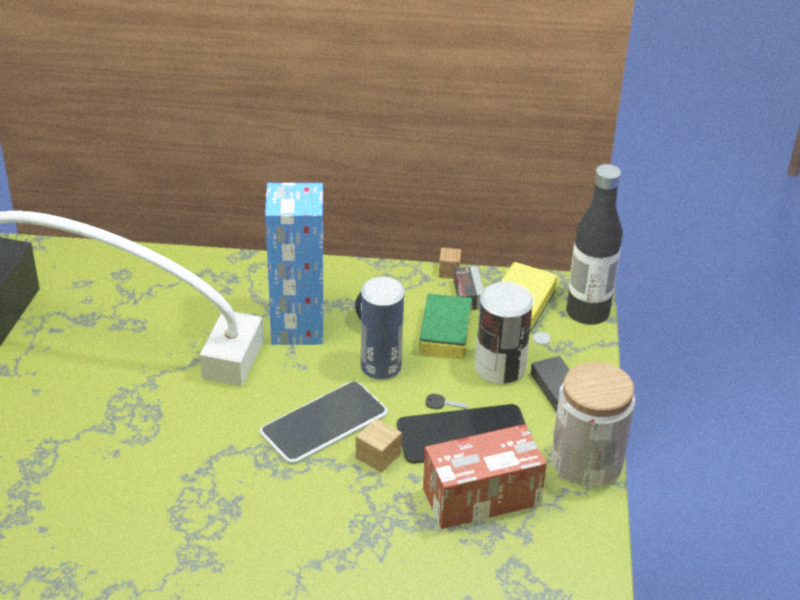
distance from camera to the point at (776,515) in meters? Return JSON. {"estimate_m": 2.80}
Work out how far the block seen at (378,445) is from the camera's viewpoint. (Unit: meters) Return JSON. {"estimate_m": 1.69}
How far from the camera would you say the key seen at (440,402) is in meters? Return JSON. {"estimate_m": 1.80}
Along the viewing direction, how far away is the box seen at (483,476) in meters? Return JSON. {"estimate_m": 1.61}
If I drew a straight line from the key seen at (440,402) to the box seen at (483,476), how long would it be in meters? Return JSON. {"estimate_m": 0.20}
what depth is the phone seen at (322,422) at
(Unit: meters) Return JSON. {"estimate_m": 1.76}
which one is more distant the point at (457,158) or the point at (572,410)
Return JSON. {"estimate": "point at (457,158)"}
